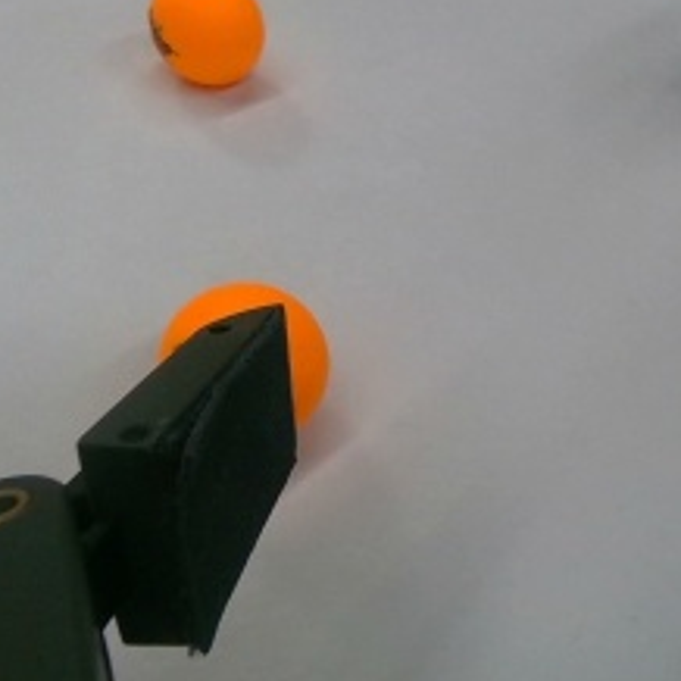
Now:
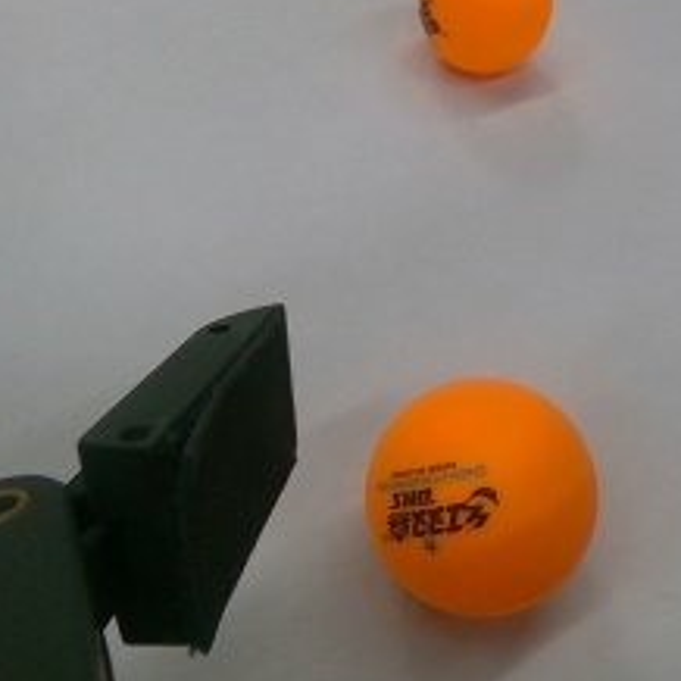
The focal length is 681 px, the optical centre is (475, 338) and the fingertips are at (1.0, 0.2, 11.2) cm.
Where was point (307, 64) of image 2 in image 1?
[57, 87]
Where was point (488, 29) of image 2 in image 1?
[214, 49]
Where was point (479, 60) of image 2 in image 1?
[211, 74]
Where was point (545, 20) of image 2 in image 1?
[260, 39]
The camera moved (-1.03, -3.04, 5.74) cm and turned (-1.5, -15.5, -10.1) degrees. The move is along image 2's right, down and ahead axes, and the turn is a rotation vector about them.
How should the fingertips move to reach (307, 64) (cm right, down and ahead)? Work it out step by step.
Match in image 1: (57, 87)
Lens distortion: small, but the parallax is too slight for a reliable depth
Depth by eye ≈ 20.9 cm
Right of the camera = (x − centre x) × depth ÷ focal length = (307 − 475) × 20.9 ÷ 681 = -5.2 cm
Down from the camera = (y − centre y) × depth ÷ focal length = (64 − 338) × 20.9 ÷ 681 = -8.4 cm
From the fingertips = (right, down, depth) − fingertips = (-5.2, -8.4, 20.9) − (1.0, 0.2, 11.2) = (-6.2, -8.6, 9.7) cm
Between the fingers? no
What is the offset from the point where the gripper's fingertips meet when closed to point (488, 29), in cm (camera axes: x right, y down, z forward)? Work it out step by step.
Match in image 1: (214, 49)
Lens distortion: small, but the parallax is too slight for a reliable depth
Depth by eye ≈ 19.3 cm
Right of the camera = (x − centre x) × depth ÷ focal length = (488 − 475) × 19.3 ÷ 681 = 0.4 cm
Down from the camera = (y − centre y) × depth ÷ focal length = (29 − 338) × 19.3 ÷ 681 = -8.8 cm
From the fingertips = (right, down, depth) − fingertips = (0.4, -8.8, 19.3) − (1.0, 0.2, 11.2) = (-0.6, -9.0, 8.1) cm
Between the fingers? no
